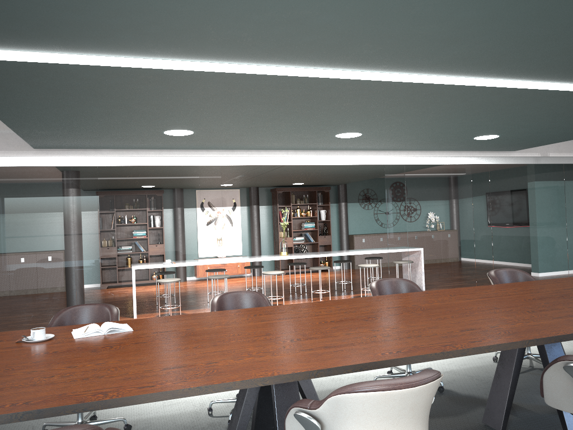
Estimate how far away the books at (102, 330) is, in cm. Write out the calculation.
Opposite edges: (71, 332), (129, 325)
Real span: about 30.5 cm
Span in pixels = sqrt((129 - 71)^2 + (332 - 325)^2) = 58 px
Focal length: about 500 px
Distance = focal length * real span / span in pixels = 500 * 30.5 / 58 = 262.9 cm
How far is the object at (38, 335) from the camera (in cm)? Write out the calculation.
Opposite edges: (22, 338), (54, 335)
Real span: about 16.2 cm
Span in pixels = sqrt((54 - 22)^2 + (338 - 335)^2) = 32 px
Distance = focal length * real span / span in pixels = 500 * 16.2 / 32 = 253.1 cm
